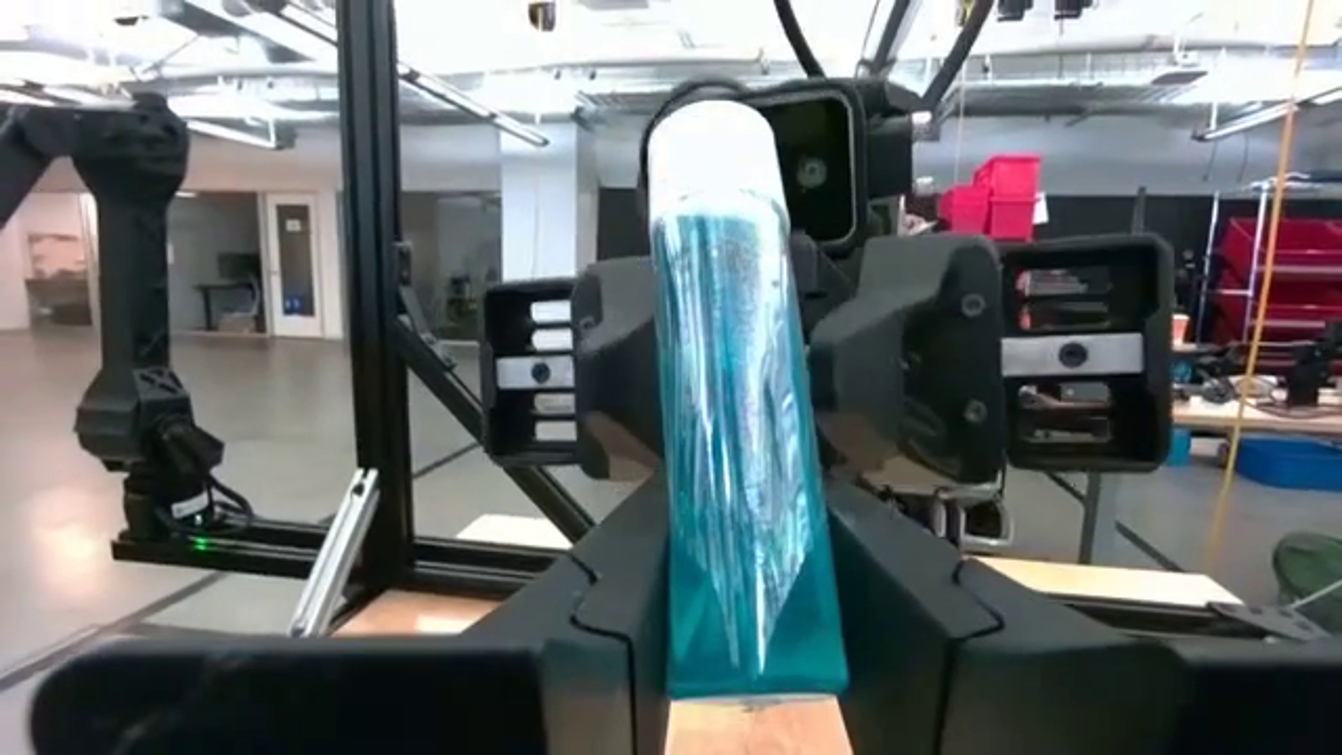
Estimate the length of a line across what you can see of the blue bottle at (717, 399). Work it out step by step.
Actual span ≈ 1.9 cm
Edges: (661, 402), (808, 396)
Apparent span = √((808 - 661)² + (402 - 396)²) = 147 px
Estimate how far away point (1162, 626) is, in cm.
51.6
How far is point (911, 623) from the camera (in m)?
0.066
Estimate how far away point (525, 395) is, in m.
0.207
